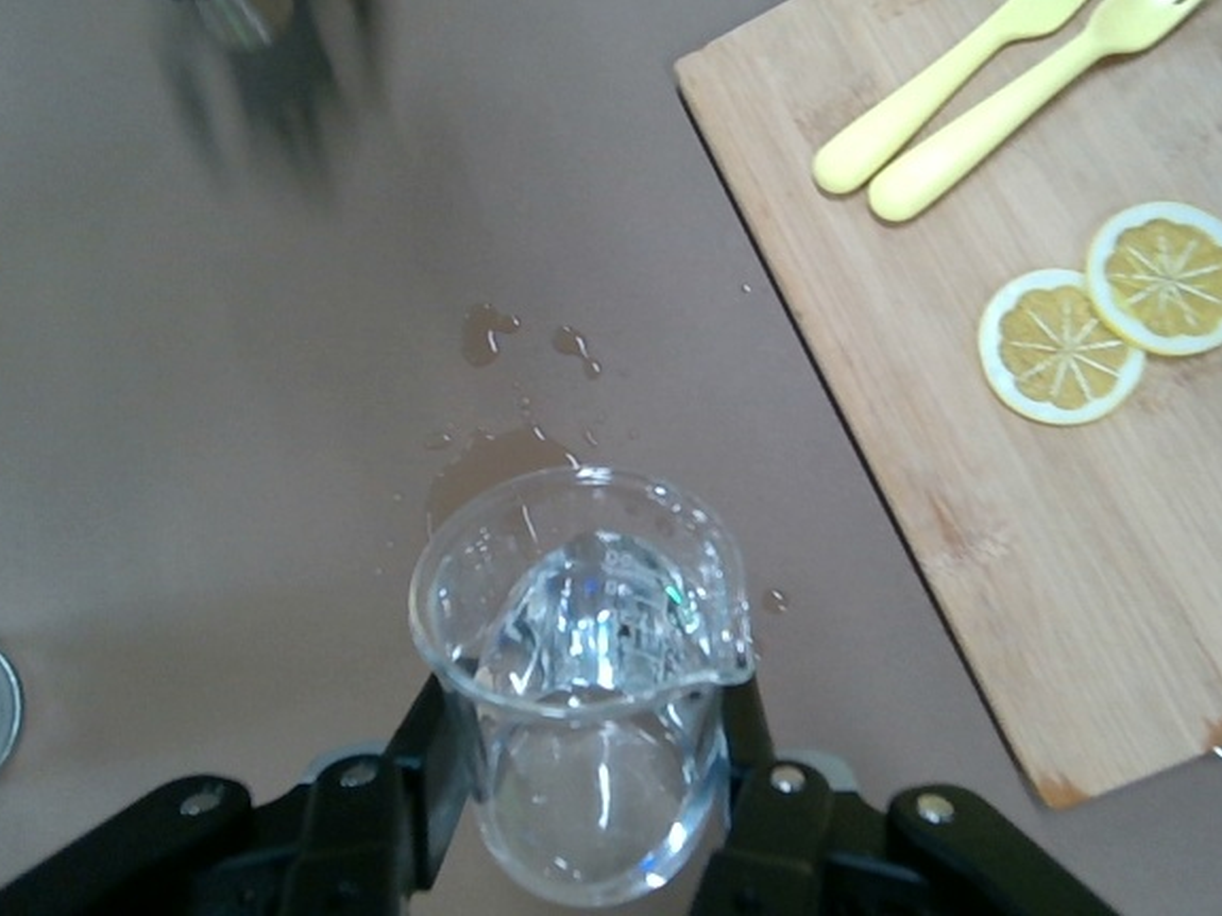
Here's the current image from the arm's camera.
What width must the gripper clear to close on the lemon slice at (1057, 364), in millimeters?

roughly 59 millimeters

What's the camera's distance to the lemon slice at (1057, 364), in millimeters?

roughly 303 millimeters

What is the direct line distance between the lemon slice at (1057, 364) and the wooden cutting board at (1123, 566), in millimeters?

roughly 76 millimeters

